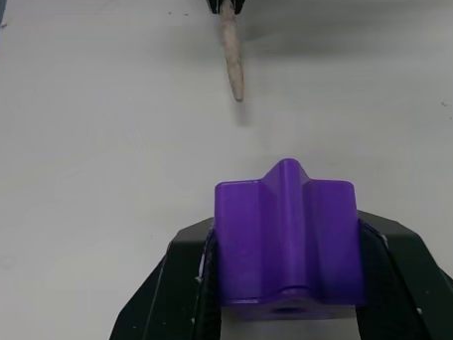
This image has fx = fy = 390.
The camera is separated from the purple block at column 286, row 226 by 7.8 cm.
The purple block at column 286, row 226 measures 3.0 cm across.
